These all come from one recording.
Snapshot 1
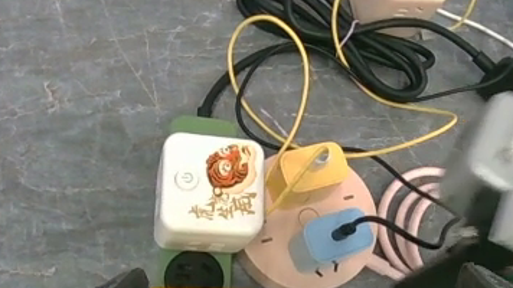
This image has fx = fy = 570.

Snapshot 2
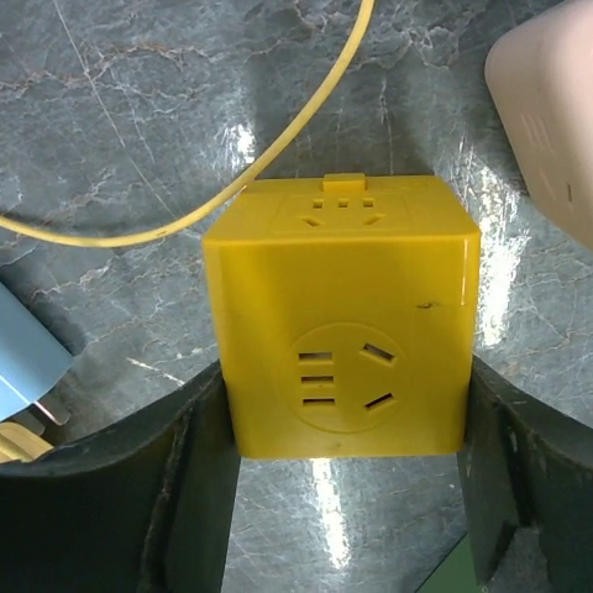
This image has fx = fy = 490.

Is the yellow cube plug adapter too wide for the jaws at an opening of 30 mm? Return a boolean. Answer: True
